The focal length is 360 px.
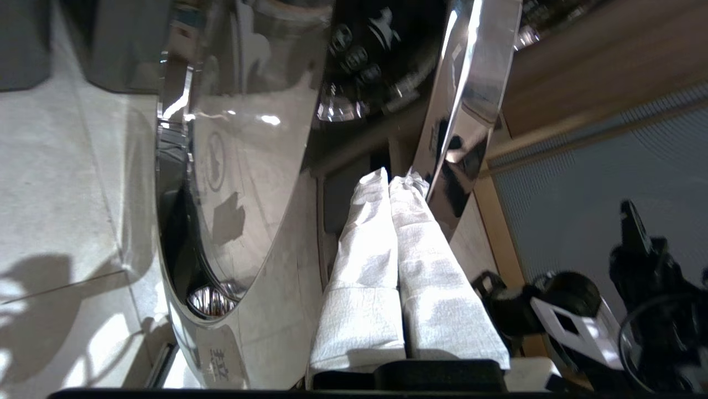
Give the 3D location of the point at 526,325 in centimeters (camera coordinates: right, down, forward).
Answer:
(28.0, 19.4, 57.3)

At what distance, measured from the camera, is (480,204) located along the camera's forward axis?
1662 mm

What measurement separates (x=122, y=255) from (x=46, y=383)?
0.248 meters

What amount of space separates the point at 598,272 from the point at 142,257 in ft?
4.898

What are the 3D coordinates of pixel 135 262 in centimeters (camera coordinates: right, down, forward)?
(-46.2, 12.6, 77.0)

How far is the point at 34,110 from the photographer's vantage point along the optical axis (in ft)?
2.349

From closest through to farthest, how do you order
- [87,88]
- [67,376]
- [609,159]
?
[67,376] < [87,88] < [609,159]

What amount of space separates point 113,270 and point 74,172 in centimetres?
21.6

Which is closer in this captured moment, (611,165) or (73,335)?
(73,335)

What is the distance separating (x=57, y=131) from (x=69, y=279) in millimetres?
302

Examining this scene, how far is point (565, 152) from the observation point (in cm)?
136.1

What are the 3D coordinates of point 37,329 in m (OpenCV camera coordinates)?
(-0.567, 0.227, 0.650)

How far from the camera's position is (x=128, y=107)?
0.828 meters

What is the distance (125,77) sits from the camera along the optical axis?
788 mm

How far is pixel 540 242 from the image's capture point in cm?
149.5

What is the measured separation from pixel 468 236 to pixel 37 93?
1.480m

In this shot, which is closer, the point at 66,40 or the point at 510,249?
the point at 66,40

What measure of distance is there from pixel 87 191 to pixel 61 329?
0.270 meters

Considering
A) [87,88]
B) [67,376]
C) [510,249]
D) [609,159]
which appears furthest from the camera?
[510,249]

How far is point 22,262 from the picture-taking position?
0.656m

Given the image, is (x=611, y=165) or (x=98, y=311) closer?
(x=98, y=311)

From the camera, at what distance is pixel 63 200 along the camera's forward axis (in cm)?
71.4

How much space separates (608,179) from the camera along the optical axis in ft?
4.187
